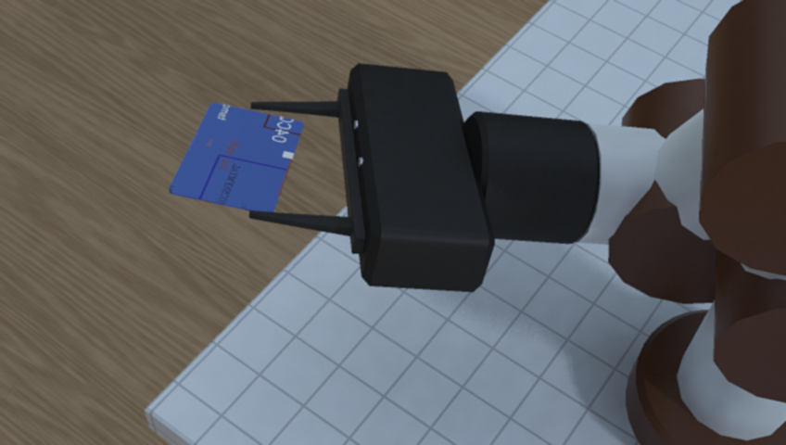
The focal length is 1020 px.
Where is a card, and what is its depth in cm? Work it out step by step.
Location: (238, 158)
Endpoints: (189, 147), (288, 169)
Size in the image = sqrt((288 - 189)^2 + (169 - 147)^2) = 101 px
Real size: about 5.4 cm
Depth = focal length * real size / size in the image = 1020 * 5.4 / 101 = 54.5 cm
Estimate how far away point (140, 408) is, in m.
1.50
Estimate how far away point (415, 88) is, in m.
0.59
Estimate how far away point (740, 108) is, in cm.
41.8
